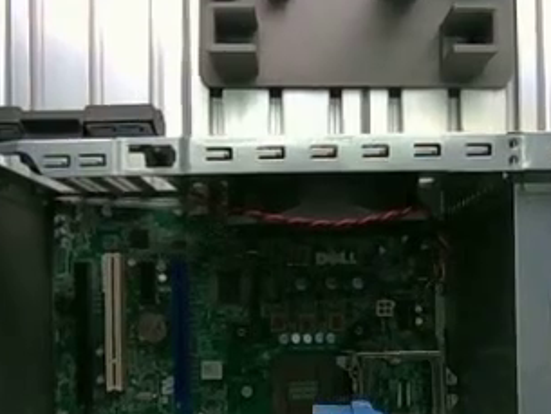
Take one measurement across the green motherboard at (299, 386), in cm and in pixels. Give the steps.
True size ~ 24.7 cm
Edges: (56, 390), (449, 385)
Apparent size = sqrt((449 - 56)**2 + (390 - 385)**2) = 393 px
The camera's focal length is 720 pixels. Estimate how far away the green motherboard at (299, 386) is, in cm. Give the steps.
Distance = focal length * true size / apparent size = 720 * 24.7 / 393 = 45.3 cm
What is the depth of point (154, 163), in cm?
30.1
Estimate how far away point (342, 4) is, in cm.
47.1
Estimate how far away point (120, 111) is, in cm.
32.0
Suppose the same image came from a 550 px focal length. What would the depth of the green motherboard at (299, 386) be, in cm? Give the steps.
Distance = focal length * true size / apparent size = 550 * 24.7 / 393 = 34.6 cm
